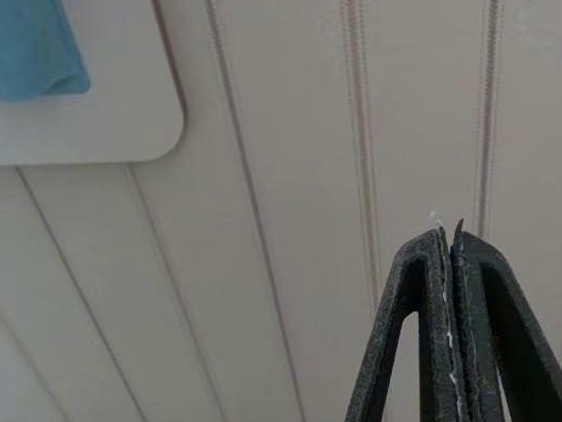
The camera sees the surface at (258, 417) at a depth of 104.5 cm.
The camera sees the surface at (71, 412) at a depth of 108.1 cm.
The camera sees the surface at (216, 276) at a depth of 85.8 cm.
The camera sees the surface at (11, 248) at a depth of 85.9 cm.
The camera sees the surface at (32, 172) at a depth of 78.0 cm.
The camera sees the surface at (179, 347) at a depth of 95.1 cm.
